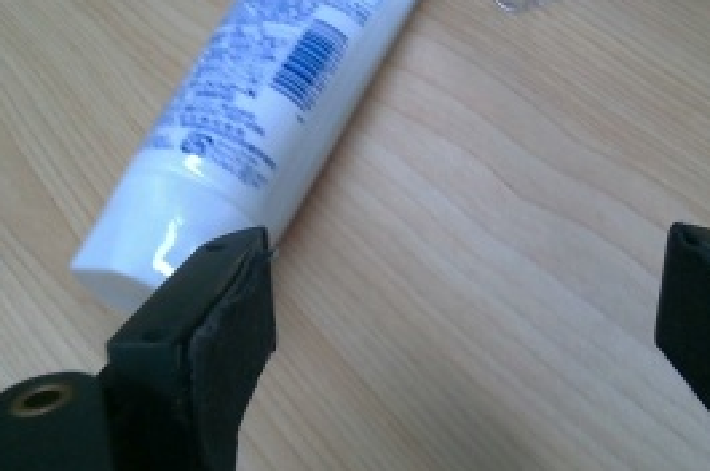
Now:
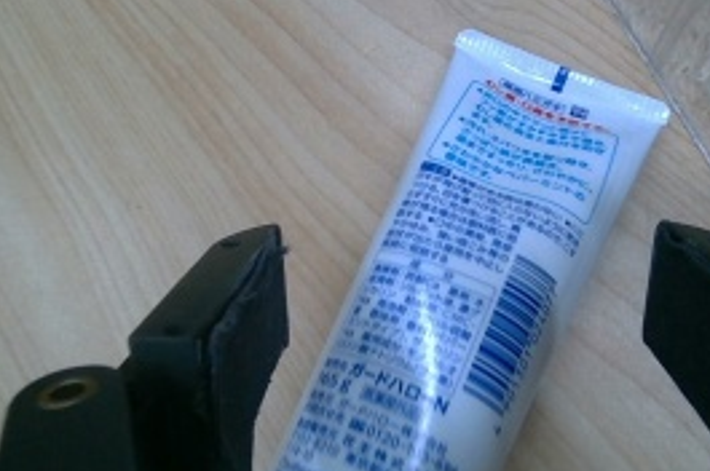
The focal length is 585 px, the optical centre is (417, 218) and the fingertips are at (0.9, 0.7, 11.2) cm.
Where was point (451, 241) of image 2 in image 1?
[266, 15]
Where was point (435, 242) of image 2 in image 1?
[254, 16]
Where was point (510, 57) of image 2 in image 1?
out of view
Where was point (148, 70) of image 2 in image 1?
out of view
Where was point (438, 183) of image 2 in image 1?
out of view
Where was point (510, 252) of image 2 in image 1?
[310, 17]
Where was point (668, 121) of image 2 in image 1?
out of view
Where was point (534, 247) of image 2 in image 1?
[330, 15]
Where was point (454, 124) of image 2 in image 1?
out of view
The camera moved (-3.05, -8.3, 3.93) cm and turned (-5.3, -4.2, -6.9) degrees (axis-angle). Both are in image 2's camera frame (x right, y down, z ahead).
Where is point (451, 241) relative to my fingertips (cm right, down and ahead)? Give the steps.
In image 1: (266, 15)
Lens distortion: small
Corrected for the turn = (266, 15) rotated by (5.3, 4.2, 6.9) degrees = (335, -59)
Parallax in y = -59 - 241 = -300 px
Pixels from centre = -59 - 218 = -277 px
Depth = (focal length * move down - pixels from centre * move ahead) / parallax = (585 * (-8.3) - (-277) * 3.93) / (-300) = (-4855.5 - (-1088.61)) / (-300) = -3766.89 / (-300) = 12.6 cm
Right of the camera = (x - centre x) * depth / focal length = (451 - 417) * 12.6 / 585 = 0.7 cm
Down from the camera = (y - centre y) * depth / focal length = (241 - 218) * 12.6 / 585 = 0.5 cm
From the fingertips = (right, down, depth) - fingertips = (0.7, 0.5, 12.6) - (0.9, 0.7, 11.2) = (-0.2, -0.2, 1.4) cm
Is that point where the fingertips would close? maybe
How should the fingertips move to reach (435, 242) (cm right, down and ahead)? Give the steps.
In image 1: (254, 16)
Lens distortion: small
Corrected for the turn = (254, 16) rotated by (5.3, 4.2, 6.9) degrees = (323, -59)
Parallax in y = -59 - 242 = -301 px
Pixels from centre = -59 - 218 = -277 px
Depth = (focal length * move down - pixels from centre * move ahead) / parallax = (585 * (-8.3) - (-277) * 3.93) / (-301) = (-4855.5 - (-1088.61)) / (-301) = -3766.89 / (-301) = 12.5 cm
Right of the camera = (x - centre x) * depth / focal length = (435 - 417) * 12.5 / 585 = 0.4 cm
Down from the camera = (y - centre y) * depth / focal length = (242 - 218) * 12.5 / 585 = 0.5 cm
From the fingertips = (right, down, depth) - fingertips = (0.4, 0.5, 12.5) - (0.9, 0.7, 11.2) = (-0.5, -0.2, 1.3) cm
Is that point where the fingertips would close? maybe
